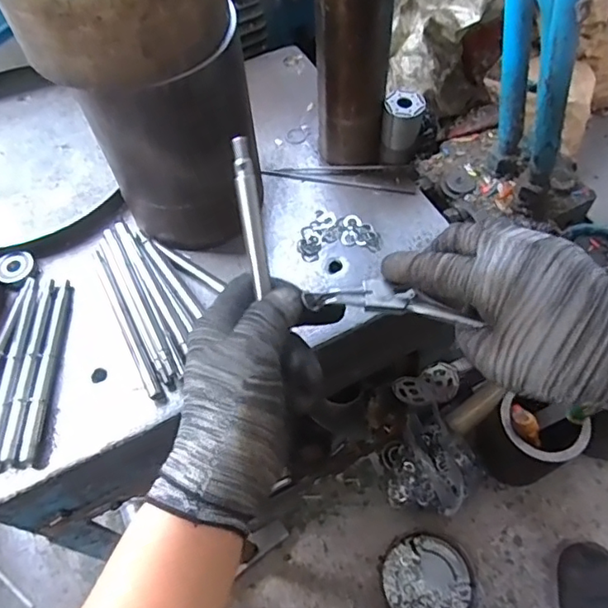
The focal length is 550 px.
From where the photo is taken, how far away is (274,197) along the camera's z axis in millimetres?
551

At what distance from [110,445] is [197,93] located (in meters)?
0.274

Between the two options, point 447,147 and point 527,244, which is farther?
point 447,147

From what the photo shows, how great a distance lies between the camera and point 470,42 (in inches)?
29.20

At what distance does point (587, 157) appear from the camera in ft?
3.747

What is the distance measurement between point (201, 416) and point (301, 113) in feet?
1.362

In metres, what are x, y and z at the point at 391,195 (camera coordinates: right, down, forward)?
(0.087, -0.108, 0.546)

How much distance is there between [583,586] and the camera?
711 millimetres

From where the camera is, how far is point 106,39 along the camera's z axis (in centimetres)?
33.1

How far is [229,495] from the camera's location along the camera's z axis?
297 mm

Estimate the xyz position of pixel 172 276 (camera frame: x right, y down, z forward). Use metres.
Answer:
(-0.118, -0.025, 0.492)

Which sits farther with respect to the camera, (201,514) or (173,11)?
(173,11)

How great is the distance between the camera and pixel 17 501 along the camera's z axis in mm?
421

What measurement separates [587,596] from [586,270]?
1.909 feet

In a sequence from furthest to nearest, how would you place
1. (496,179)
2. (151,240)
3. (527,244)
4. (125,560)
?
1. (496,179)
2. (151,240)
3. (527,244)
4. (125,560)

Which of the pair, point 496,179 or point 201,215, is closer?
point 201,215

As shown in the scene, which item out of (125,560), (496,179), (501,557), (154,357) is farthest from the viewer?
(501,557)

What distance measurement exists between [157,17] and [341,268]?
10.06 inches

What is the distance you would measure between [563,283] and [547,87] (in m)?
0.304

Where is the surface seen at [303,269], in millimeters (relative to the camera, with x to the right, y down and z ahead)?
(0, -32, 506)

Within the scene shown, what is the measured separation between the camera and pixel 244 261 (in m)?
0.505

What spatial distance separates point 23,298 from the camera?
0.491m
